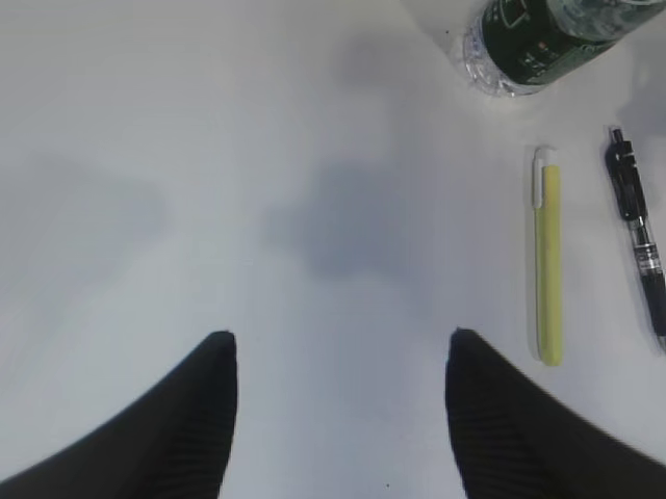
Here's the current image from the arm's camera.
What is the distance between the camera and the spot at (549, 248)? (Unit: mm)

It's roughly 303 mm from the lens.

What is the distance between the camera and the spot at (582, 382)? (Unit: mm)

It's roughly 307 mm from the lens.

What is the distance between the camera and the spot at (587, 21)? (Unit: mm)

It's roughly 234 mm from the lens.

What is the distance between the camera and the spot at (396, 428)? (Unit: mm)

It's roughly 279 mm from the lens.

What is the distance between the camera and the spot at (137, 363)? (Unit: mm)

It's roughly 254 mm from the lens.

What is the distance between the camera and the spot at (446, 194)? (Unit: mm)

It's roughly 302 mm from the lens.

